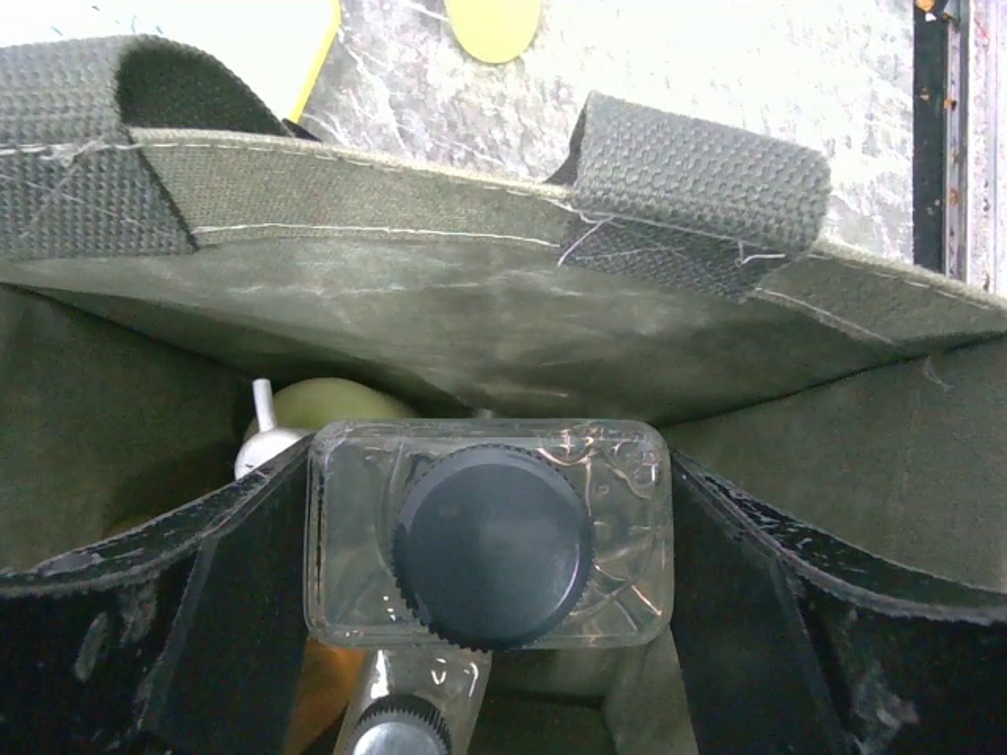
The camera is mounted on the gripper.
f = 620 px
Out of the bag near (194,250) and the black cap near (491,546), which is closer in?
black cap

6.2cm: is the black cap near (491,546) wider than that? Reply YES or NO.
NO.

